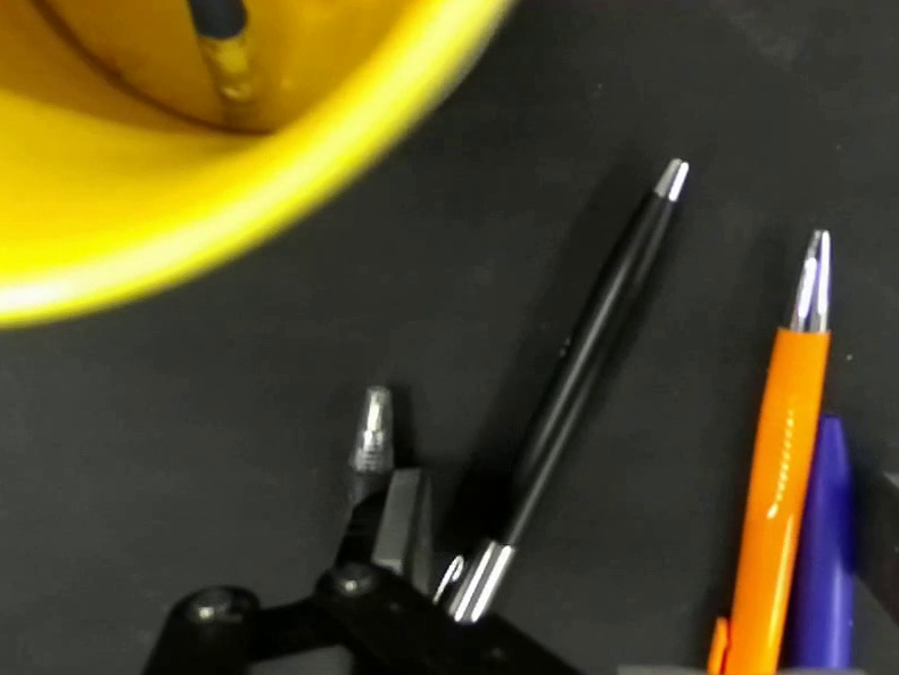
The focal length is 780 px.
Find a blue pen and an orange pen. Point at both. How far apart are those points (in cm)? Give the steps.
Blue pen: pixel (819, 639), depth ≈ 15.7 cm
Orange pen: pixel (749, 636), depth ≈ 15.8 cm
Offset across the image ≈ 1.4 cm
Depth offset = 15.8 - 15.7 = 0.1 cm
Total distance = sqrt(offset across the image^2 + depth offset^2) = sqrt(1.4^2 + 0.1^2) = 1.4 cm
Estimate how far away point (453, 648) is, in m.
0.095
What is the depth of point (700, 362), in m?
0.147
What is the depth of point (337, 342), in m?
0.146
